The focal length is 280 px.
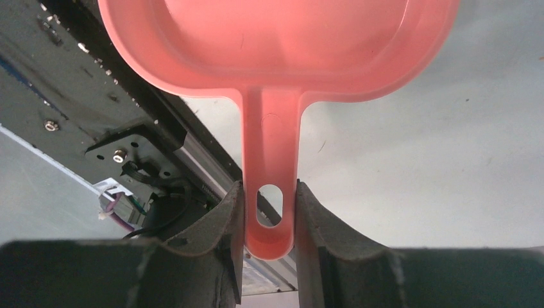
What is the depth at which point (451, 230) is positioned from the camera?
32.8 centimetres

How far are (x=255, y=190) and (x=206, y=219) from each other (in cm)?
4.2

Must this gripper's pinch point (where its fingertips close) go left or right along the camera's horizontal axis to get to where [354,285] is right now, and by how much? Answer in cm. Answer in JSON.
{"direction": "right", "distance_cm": 1.6}

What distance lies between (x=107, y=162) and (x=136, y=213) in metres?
0.09

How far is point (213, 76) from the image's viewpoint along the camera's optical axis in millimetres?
134

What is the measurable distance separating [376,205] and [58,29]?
30.4 cm

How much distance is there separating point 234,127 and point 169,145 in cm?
6.2

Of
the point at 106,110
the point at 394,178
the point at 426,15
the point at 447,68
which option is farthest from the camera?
the point at 394,178

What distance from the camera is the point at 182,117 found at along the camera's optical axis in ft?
0.75

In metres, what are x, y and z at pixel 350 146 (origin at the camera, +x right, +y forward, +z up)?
(0.064, 0.234, 0.006)

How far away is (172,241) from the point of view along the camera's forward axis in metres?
0.07

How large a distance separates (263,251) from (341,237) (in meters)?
0.07

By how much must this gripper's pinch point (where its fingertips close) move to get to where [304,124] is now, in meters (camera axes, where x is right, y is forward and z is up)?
(0.025, 0.068, 0.040)

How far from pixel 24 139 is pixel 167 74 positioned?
20.3 centimetres

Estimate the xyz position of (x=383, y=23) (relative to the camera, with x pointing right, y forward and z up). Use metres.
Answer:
(0.054, 0.136, 0.065)

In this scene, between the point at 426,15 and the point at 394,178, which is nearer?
the point at 426,15

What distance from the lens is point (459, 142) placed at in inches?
8.85

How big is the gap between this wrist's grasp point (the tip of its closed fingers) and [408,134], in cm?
13.4

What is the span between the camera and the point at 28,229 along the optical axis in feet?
1.17

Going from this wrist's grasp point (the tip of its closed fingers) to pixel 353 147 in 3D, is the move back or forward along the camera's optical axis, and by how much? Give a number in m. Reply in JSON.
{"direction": "forward", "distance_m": 0.085}

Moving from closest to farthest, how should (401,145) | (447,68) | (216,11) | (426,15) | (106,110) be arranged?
(426,15)
(216,11)
(447,68)
(106,110)
(401,145)

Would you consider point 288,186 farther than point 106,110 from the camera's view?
No

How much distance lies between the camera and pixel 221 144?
237mm

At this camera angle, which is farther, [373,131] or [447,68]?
[373,131]

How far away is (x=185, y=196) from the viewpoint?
26.8 cm

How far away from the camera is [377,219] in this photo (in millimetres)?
318

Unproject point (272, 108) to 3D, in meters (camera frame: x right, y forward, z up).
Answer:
(-0.001, 0.122, 0.020)
